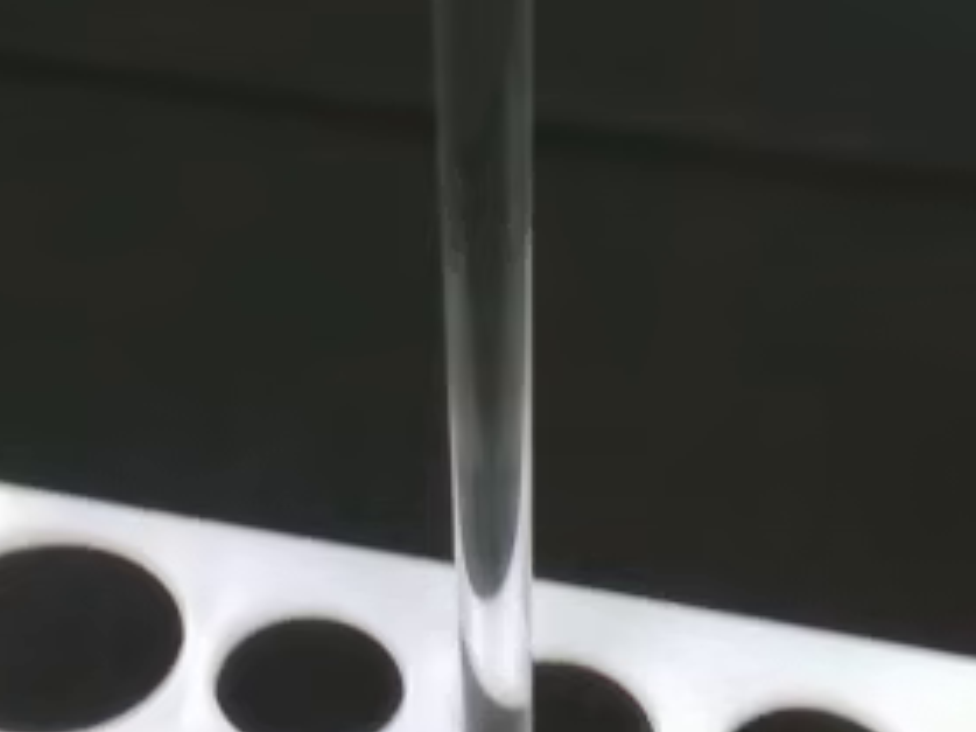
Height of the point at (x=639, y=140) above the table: 0 mm
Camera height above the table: 281 mm
